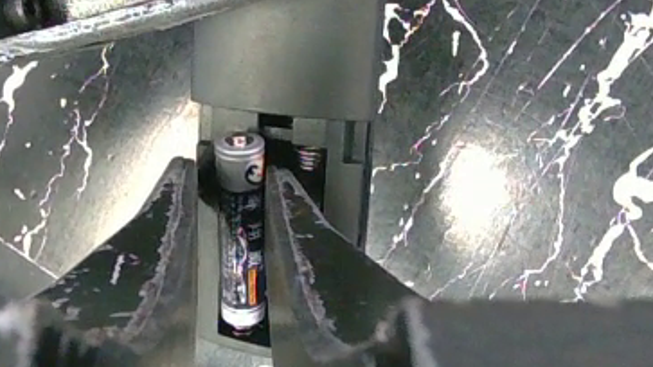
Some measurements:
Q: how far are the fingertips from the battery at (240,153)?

11 mm

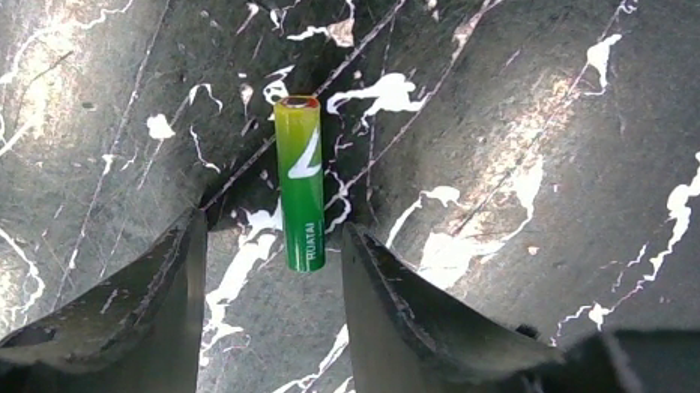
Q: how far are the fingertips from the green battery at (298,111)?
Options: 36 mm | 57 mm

36 mm

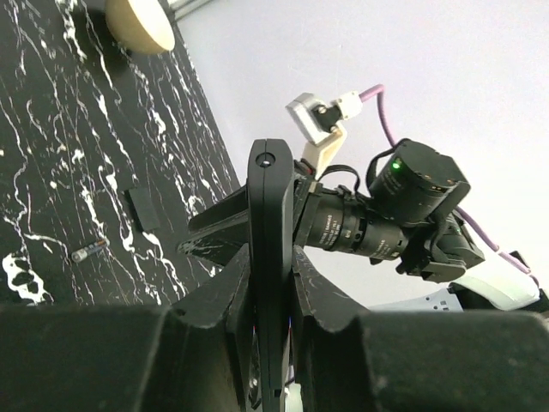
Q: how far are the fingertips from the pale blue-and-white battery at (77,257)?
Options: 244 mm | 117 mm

244 mm

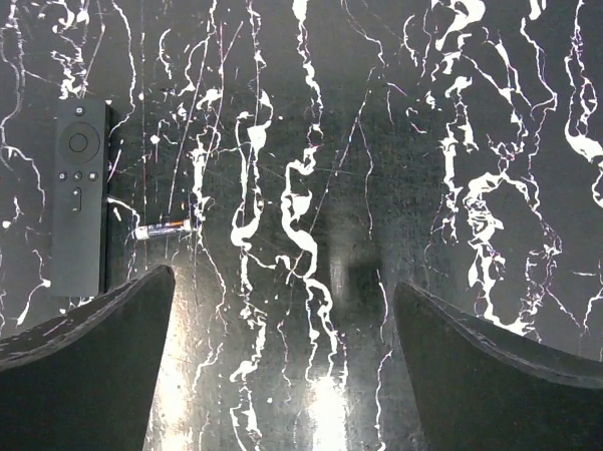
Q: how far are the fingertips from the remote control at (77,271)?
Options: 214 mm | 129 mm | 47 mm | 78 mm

214 mm

